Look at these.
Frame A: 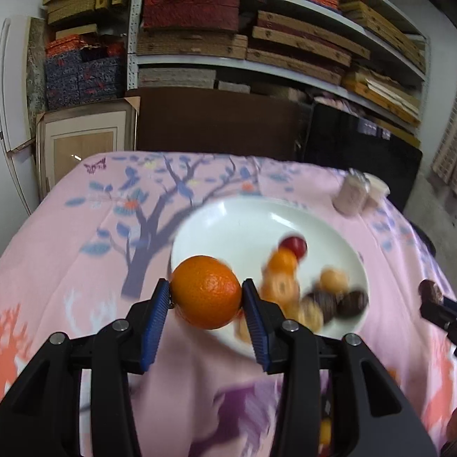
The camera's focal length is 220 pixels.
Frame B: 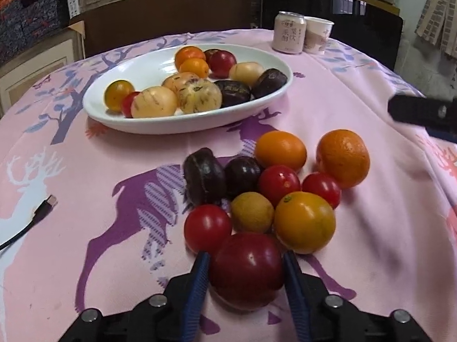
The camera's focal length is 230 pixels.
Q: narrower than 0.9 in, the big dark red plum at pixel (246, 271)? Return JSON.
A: {"estimate": false}
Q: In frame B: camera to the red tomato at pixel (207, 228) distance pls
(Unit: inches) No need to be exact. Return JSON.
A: {"estimate_in": 5}
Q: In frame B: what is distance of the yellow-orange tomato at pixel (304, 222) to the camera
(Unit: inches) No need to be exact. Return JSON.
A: {"estimate_in": 5}
